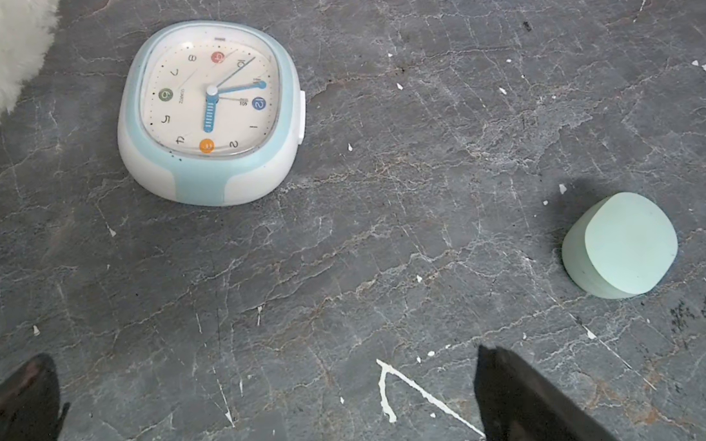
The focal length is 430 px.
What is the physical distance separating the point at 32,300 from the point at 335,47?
22.8 centimetres

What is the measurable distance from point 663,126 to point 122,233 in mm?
358

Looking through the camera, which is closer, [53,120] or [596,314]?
[53,120]

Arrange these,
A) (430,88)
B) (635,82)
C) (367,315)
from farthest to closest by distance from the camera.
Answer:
1. (635,82)
2. (430,88)
3. (367,315)

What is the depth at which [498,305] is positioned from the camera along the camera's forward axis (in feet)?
0.860

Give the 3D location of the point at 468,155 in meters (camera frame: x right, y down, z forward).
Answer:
(0.070, -0.040, 0.287)

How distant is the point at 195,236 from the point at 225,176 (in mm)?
42

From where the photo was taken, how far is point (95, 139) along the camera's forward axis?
22.7cm

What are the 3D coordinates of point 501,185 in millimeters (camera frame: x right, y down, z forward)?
(88, -23, 286)

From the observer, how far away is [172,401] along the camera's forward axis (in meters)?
0.206

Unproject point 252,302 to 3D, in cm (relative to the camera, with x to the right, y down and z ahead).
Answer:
(-5.3, 3.8, 22.8)

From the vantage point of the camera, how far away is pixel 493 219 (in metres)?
0.277

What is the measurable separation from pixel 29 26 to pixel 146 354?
0.147m

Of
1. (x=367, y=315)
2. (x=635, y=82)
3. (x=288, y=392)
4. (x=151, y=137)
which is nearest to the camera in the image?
(x=151, y=137)

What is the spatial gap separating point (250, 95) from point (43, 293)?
142 millimetres

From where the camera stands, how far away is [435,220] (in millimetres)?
267

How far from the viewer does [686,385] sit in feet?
0.905

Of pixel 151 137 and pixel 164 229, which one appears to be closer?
pixel 151 137

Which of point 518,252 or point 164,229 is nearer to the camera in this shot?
point 164,229

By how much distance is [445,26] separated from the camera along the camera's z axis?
316mm

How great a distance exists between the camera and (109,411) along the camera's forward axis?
0.649ft

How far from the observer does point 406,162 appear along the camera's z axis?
27.5 centimetres
